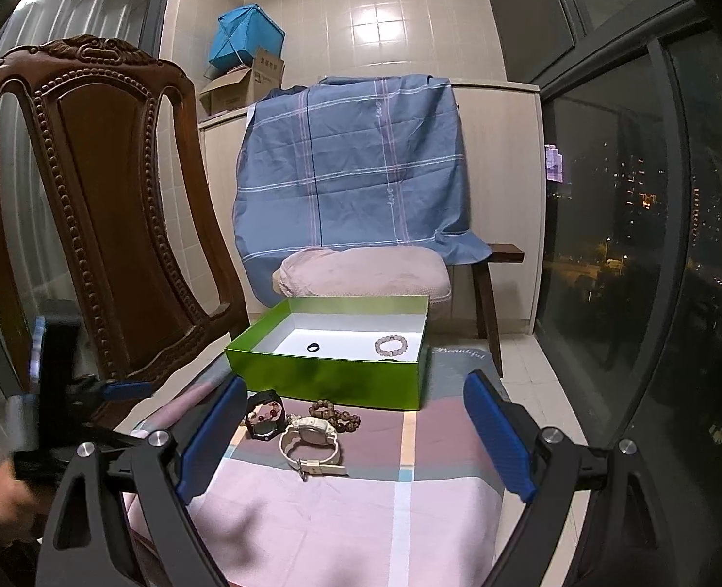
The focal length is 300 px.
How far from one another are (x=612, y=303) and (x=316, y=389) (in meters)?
0.850

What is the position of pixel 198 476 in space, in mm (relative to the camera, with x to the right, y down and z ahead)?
(-47, 53, 65)

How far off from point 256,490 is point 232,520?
4.6 centimetres

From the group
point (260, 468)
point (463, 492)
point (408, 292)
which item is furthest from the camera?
point (408, 292)

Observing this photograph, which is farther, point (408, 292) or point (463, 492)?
point (408, 292)

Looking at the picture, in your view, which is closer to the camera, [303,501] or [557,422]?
[303,501]

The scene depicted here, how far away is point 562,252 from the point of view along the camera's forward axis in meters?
0.989

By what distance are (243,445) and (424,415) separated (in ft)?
0.725

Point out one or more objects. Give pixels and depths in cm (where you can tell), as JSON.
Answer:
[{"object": "white watch", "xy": [311, 443], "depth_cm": 30.8}, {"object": "black ring", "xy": [314, 347]}, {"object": "pink cushion", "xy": [362, 276], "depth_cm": 61.7}, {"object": "brown bead bracelet", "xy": [336, 414]}, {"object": "blue draped cloth", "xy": [352, 174], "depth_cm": 110.1}, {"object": "pale bead bracelet", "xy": [390, 346]}]

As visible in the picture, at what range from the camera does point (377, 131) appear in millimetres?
1034

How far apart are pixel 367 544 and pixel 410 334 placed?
0.365 metres

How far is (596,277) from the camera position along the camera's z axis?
743mm

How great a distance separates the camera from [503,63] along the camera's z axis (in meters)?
1.112

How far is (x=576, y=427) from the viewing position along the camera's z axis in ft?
2.260

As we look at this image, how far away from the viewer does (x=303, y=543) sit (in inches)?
7.40

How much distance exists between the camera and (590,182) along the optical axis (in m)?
0.707

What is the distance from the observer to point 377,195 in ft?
3.652

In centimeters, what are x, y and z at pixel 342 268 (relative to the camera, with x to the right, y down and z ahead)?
(-4.1, -5.7, 67.6)
